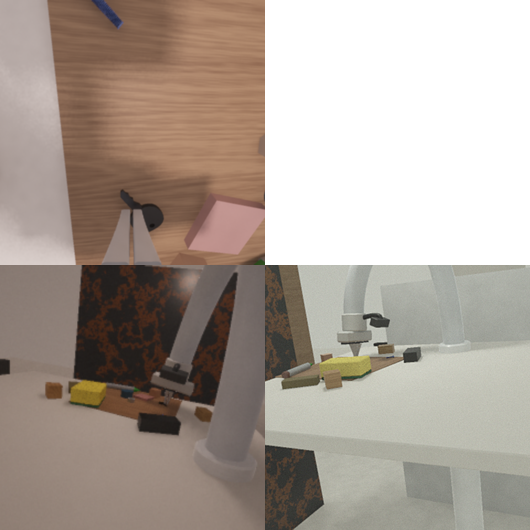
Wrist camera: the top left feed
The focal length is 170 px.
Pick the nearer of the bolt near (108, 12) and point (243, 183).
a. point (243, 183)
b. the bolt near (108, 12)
b.
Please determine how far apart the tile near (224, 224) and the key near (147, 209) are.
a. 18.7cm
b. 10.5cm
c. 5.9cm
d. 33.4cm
c.
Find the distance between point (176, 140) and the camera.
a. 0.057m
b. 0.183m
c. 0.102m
c.
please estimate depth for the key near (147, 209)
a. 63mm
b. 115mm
b.
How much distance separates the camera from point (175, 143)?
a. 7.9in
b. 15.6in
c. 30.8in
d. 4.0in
d.
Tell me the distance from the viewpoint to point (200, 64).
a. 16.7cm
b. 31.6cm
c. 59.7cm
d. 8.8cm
d.
